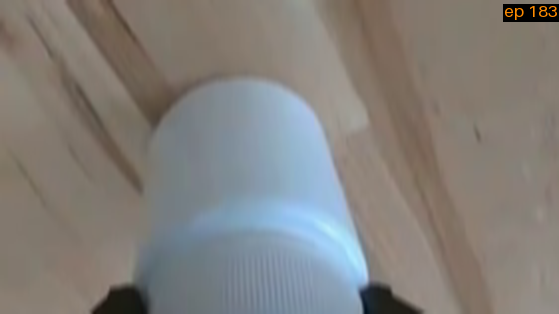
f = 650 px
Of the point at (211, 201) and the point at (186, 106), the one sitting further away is the point at (186, 106).
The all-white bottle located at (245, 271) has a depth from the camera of 3.6 inches.
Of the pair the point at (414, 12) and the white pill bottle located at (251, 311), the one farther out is the point at (414, 12).
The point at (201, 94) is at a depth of 5.4 inches.
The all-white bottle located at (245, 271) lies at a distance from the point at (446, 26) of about 3.0 inches.
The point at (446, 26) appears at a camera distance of 5.6 inches.
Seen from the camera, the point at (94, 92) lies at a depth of 5.5 inches.
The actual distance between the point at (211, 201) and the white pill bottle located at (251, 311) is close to 0.9 inches.
